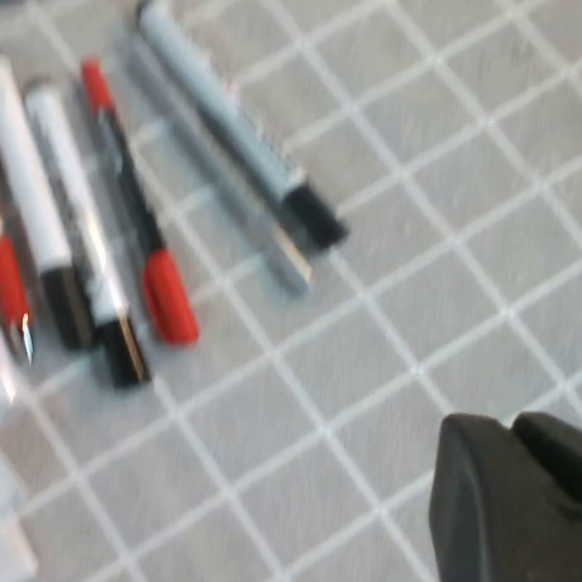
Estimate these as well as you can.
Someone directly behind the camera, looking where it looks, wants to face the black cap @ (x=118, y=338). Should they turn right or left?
left
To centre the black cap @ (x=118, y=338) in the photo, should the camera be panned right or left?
left
